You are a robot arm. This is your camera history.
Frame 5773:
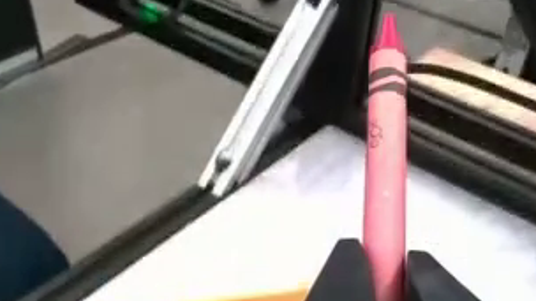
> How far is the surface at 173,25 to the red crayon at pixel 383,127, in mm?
385
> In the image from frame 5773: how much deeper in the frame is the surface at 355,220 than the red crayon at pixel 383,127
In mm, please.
209
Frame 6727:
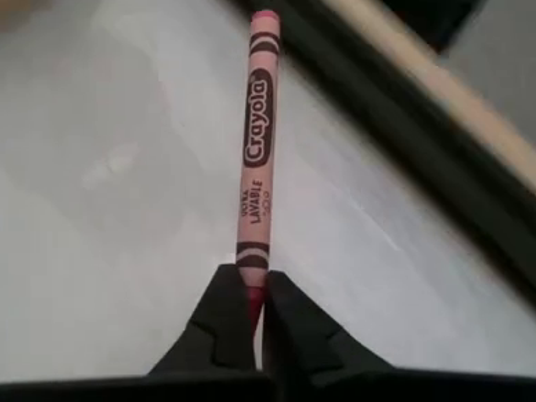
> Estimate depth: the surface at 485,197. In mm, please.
170
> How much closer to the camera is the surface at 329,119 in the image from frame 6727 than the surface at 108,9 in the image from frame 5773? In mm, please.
321
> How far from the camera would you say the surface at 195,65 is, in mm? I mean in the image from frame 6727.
187
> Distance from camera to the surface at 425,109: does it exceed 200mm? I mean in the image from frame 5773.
yes
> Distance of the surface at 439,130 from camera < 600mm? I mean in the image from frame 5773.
yes
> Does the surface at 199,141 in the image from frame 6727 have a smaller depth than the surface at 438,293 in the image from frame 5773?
no
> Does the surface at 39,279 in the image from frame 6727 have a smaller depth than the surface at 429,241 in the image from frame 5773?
yes
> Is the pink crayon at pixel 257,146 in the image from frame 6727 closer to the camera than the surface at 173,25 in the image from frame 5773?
yes
